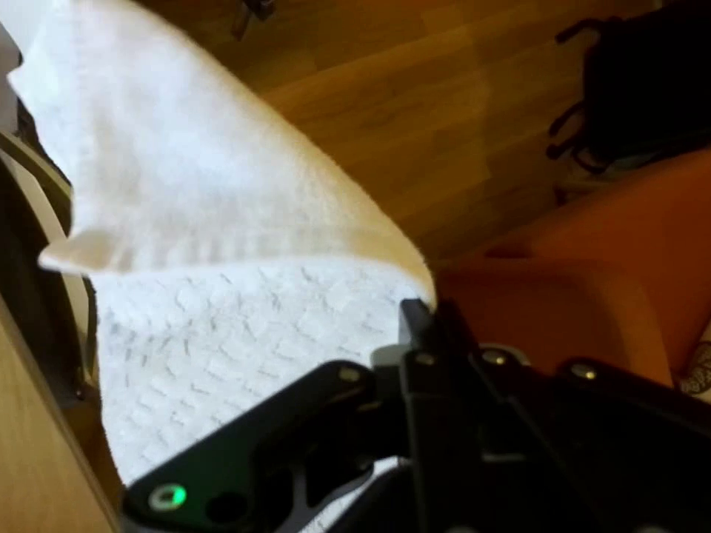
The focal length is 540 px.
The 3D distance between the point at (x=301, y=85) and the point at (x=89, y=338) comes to 2.7 feet.
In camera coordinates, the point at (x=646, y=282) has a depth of 3.3 feet.
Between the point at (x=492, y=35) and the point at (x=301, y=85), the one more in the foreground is the point at (x=301, y=85).
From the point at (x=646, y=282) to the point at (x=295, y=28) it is 2.9 feet.
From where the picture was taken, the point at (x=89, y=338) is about 1.9 feet away.
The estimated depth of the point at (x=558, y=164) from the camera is 5.0 feet.
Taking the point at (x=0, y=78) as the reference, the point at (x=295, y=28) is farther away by 2.4 feet.
